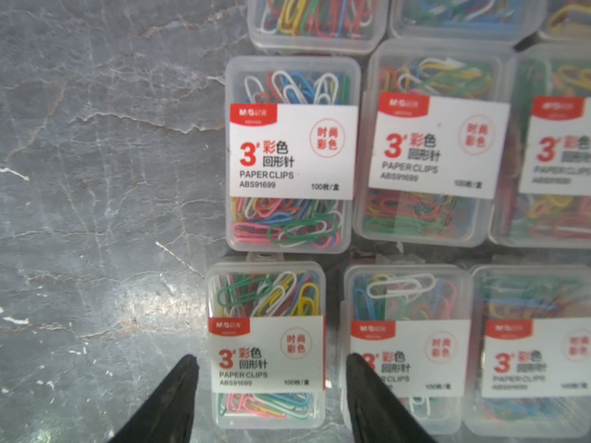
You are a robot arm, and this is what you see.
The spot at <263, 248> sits 10.3 cm from the camera.
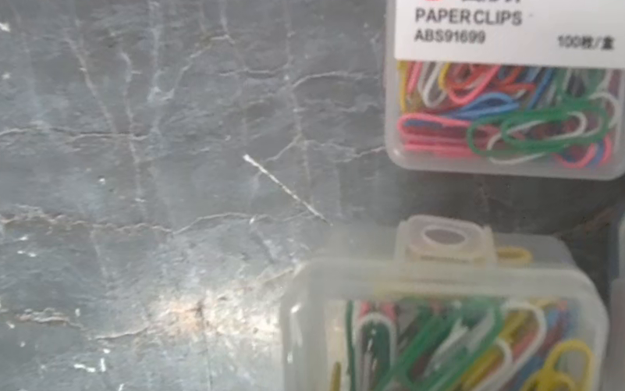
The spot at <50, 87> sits 15.6 cm from the camera.
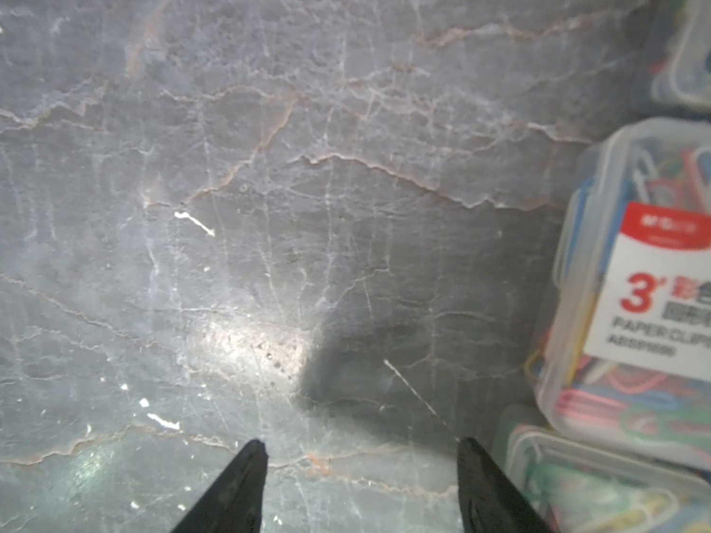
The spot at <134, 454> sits 13.0 cm from the camera.
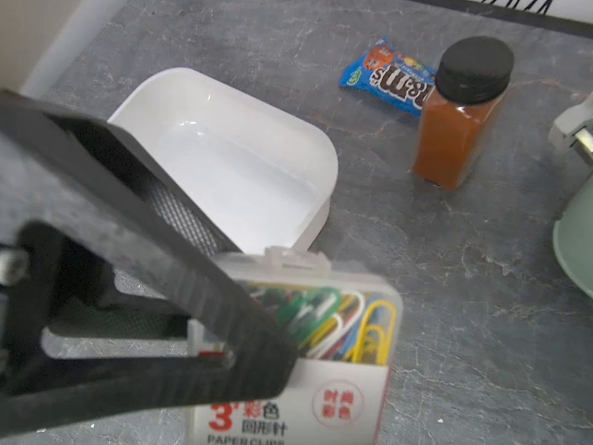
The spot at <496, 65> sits 26.6 cm from the camera.
